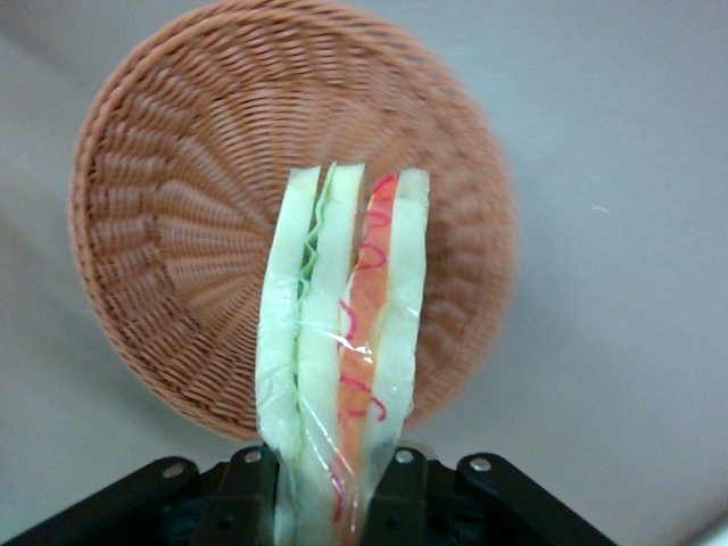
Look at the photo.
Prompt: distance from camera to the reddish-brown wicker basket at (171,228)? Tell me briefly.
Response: 0.334m.

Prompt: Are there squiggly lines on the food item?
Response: Yes, there are squiggly lines on its filling.

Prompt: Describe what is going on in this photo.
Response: A black gripper at the bottom of the view is at a sandwich-like item in clear wrapping, which extends over a round woven basket. The basket is otherwise empty and sits on a plain, pale grey surface.

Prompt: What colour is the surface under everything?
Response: The surface is pale grey.

